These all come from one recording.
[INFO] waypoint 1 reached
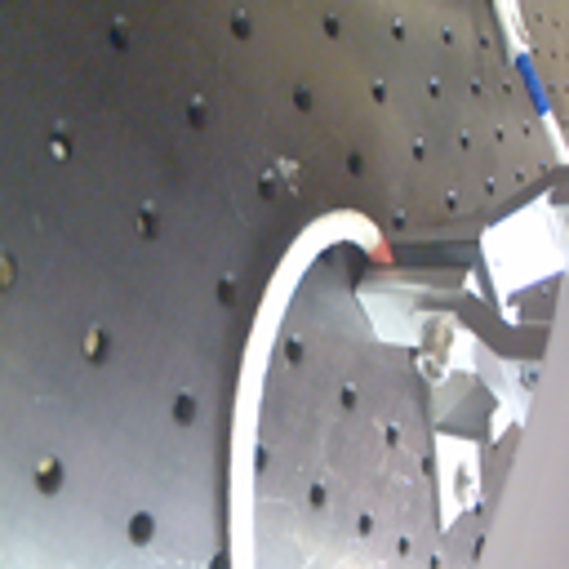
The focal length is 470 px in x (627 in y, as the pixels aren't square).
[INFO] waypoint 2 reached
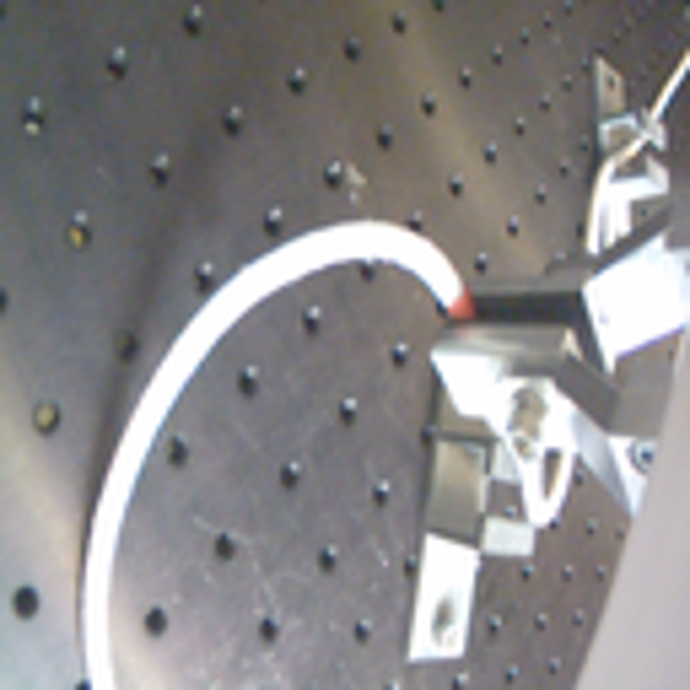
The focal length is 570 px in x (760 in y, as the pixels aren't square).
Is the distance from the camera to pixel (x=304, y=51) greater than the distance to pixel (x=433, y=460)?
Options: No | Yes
No
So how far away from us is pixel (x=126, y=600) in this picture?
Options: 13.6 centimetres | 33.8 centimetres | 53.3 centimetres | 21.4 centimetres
13.6 centimetres
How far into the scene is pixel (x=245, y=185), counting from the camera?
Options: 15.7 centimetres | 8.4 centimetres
15.7 centimetres
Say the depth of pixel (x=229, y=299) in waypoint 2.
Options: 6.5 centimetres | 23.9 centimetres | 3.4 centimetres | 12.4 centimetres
12.4 centimetres
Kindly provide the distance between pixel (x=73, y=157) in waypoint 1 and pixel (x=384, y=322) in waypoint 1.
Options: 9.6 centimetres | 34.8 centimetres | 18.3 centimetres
9.6 centimetres
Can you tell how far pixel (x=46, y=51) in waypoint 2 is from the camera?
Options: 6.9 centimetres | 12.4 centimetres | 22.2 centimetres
12.4 centimetres
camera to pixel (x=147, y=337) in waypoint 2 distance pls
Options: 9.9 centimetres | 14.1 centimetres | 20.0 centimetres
14.1 centimetres
